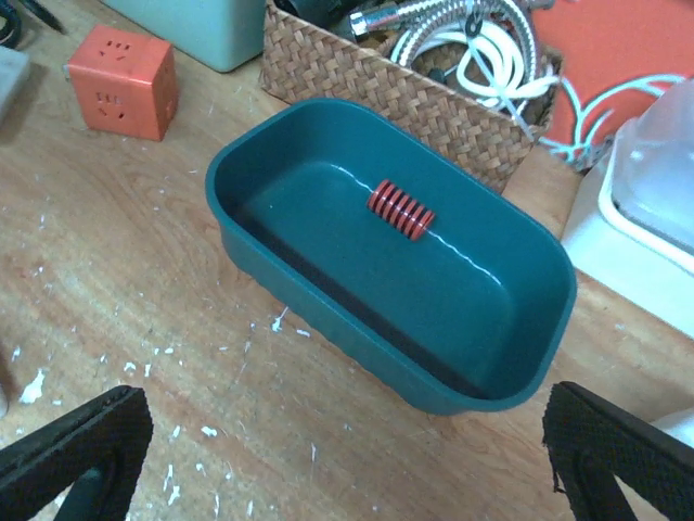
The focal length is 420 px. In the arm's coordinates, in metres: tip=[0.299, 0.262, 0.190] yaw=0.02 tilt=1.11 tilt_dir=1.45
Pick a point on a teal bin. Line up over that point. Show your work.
Teal bin: pixel (453, 314)
Spot straight below the gripper: (270, 494)
Offset right in the image ~ 0.127 m
Offset up in the image ~ 0.125 m
Image right, in the arm's axes = (cos(yaw), sin(yaw)) = (cos(0.02), sin(0.02)) = (1.000, 0.020)
Image up, in the arm's axes = (-sin(yaw), cos(yaw)) = (-0.020, 1.000)
Move = offset right * image right + offset up * image up = 0.127 * (1.000, 0.020) + 0.125 * (-0.020, 1.000) = (0.124, 0.128) m
Target = tip + move = (0.299, 0.262) + (0.124, 0.128) = (0.423, 0.390) m
Length of the move = sqrt(0.124**2 + 0.128**2) = 0.178 m
Lined up before the move (within 0.02 m)? 0.178 >= 0.02, so no
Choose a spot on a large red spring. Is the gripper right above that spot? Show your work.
Large red spring: pixel (394, 205)
Spot straight below the gripper: (270, 494)
Offset right in the image ~ 0.076 m
Offset up in the image ~ 0.207 m
Image right, in the arm's axes = (cos(yaw), sin(yaw)) = (cos(0.02), sin(0.02)) = (1.000, 0.020)
Image up, in the arm's axes = (-sin(yaw), cos(yaw)) = (-0.020, 1.000)
Move = offset right * image right + offset up * image up = 0.076 * (1.000, 0.020) + 0.207 * (-0.020, 1.000) = (0.072, 0.209) m
Target = tip + move = (0.299, 0.262) + (0.072, 0.209) = (0.371, 0.471) m
Length of the move = sqrt(0.072**2 + 0.209**2) = 0.221 m
Lined up (within 0.02 m)? 0.221 >= 0.02, so no
